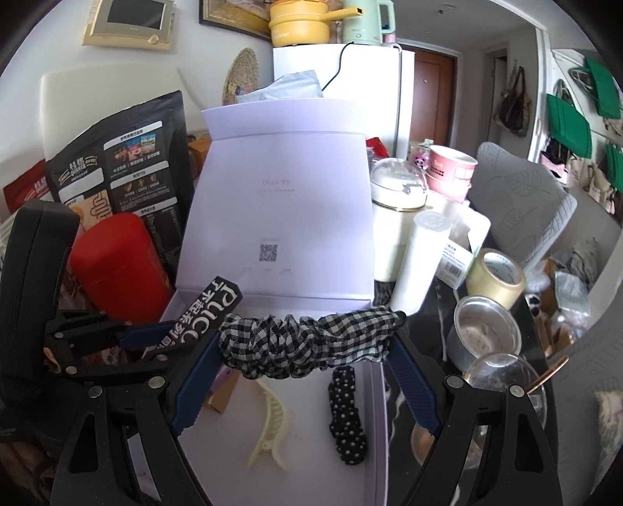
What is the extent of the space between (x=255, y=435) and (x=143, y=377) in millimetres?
136

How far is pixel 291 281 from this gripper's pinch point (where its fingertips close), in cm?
11.9

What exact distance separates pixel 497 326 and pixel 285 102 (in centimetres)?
39.2

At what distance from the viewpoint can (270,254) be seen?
0.254m

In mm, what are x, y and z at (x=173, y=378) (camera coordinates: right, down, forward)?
(-48, 41, 70)

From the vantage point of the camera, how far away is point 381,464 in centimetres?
12.4

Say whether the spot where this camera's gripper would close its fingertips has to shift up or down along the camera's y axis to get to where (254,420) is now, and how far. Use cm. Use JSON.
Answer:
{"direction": "down", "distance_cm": 11.2}

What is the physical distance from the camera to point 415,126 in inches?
113.19

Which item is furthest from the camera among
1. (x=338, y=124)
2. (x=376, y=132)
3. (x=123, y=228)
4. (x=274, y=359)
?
(x=376, y=132)

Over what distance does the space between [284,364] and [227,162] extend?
28.1 centimetres

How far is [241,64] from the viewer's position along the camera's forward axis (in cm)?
38.5

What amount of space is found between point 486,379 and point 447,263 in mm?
231

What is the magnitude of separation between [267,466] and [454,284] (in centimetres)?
34.4

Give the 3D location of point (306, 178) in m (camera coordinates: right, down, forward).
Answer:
(0.000, -0.105, 0.275)

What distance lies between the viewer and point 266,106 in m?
0.260

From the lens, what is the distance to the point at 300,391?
218mm

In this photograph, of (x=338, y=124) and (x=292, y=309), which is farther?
(x=338, y=124)

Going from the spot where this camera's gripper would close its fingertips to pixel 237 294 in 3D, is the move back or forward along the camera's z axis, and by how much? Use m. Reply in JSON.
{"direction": "forward", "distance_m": 0.069}

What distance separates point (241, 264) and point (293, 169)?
0.432 feet

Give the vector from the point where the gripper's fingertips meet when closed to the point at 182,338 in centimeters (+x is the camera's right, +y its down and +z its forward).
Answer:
(-9.8, 2.0, 3.4)

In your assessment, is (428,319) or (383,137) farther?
(383,137)

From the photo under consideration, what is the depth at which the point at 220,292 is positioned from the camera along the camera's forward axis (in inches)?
7.58

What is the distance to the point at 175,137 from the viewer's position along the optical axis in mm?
230

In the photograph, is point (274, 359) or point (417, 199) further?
point (417, 199)

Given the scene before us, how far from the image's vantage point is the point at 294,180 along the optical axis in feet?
0.903

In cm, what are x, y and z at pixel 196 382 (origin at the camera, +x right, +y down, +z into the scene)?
(-4.2, 4.4, 7.6)

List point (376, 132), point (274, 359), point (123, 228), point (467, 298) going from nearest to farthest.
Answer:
point (274, 359) → point (123, 228) → point (467, 298) → point (376, 132)
